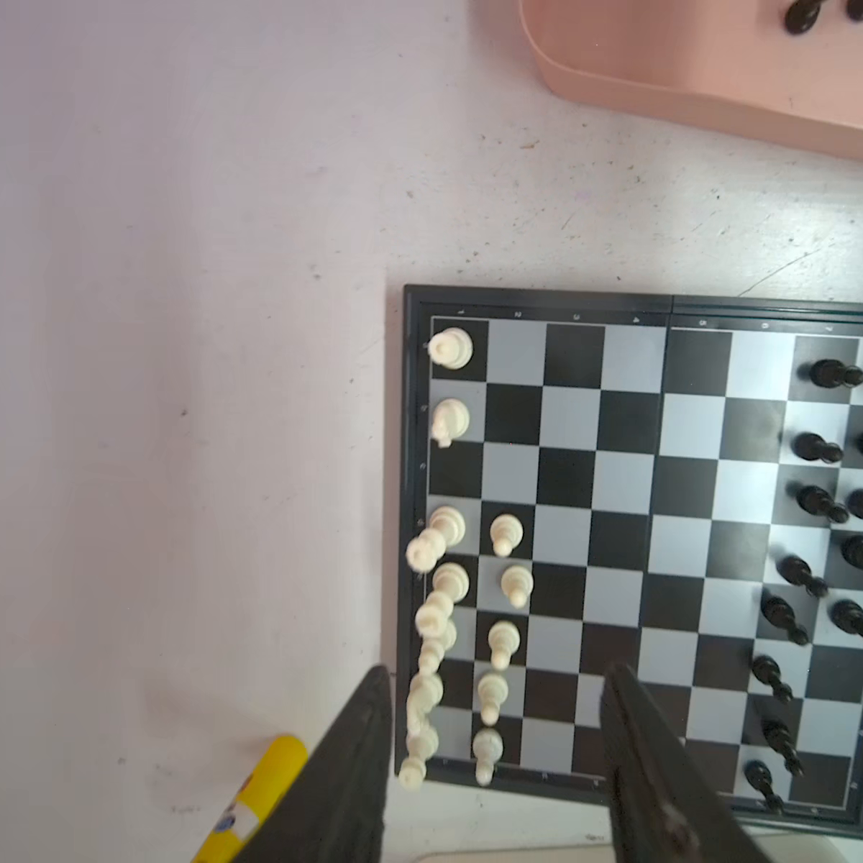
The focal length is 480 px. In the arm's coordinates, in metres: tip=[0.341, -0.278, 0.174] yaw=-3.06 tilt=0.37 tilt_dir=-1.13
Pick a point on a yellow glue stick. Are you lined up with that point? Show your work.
Yellow glue stick: pixel (261, 792)
Where the gripper would land: (527, 498)
Error right in the image ≈ -0.141 m
Error up in the image ≈ -0.152 m
Image right, in the arm's axes = (cos(yaw), sin(yaw)) = (cos(-3.06), sin(-3.06)) = (-0.997, -0.082)
Image up, in the arm's axes = (-sin(yaw), cos(yaw)) = (0.082, -0.997)
Move = error right * image right + error up * image up = -0.141 * (-0.997, -0.082) + (-0.152) * (0.082, -0.997) = (0.128, 0.163) m
Target = tip + move = (0.341, -0.278) + (0.128, 0.163) = (0.469, -0.115) m
Distance to move = sqrt(0.128^2 + 0.163^2) = 0.207 m
Lined up (within 0.02 m)? 0.207 >= 0.02, so no
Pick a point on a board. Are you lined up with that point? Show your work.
Board: pixel (640, 405)
Where the gripper would land: (527, 498)
Error right in the image ≈ 0.052 m
Error up in the image ≈ 0.044 m
Image right, in the arm's axes = (cos(yaw), sin(yaw)) = (cos(-3.06), sin(-3.06)) = (-0.997, -0.082)
Image up, in the arm's axes = (-sin(yaw), cos(yaw)) = (0.082, -0.997)
Move = error right * image right + error up * image up = 0.052 * (-0.997, -0.082) + 0.044 * (0.082, -0.997) = (-0.048, -0.048) m
Target = tip + move = (0.341, -0.278) + (-0.048, -0.048) = (0.293, -0.326) m
Distance to move = sqrt((-0.048)^2 + (-0.048)^2) = 0.068 m
Lined up (within 0.02 m)? 0.068 >= 0.02, so no
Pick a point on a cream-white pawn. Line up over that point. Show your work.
Cream-white pawn: pixel (486, 747)
Where the gripper would land: (527, 498)
Error right in the image ≈ -0.020 m
Error up in the image ≈ -0.124 m
Image right, in the arm's axes = (cos(yaw), sin(yaw)) = (cos(-3.06), sin(-3.06)) = (-0.997, -0.082)
Image up, in the arm's axes = (-sin(yaw), cos(yaw)) = (0.082, -0.997)
Move = error right * image right + error up * image up = -0.020 * (-0.997, -0.082) + (-0.124) * (0.082, -0.997) = (0.010, 0.125) m
Target = tip + move = (0.341, -0.278) + (0.010, 0.125) = (0.351, -0.153) m
Distance to move = sqrt(0.010^2 + 0.125^2) = 0.125 m
Lined up to begin with (within 0.02 m)? 0.125 >= 0.02, so no
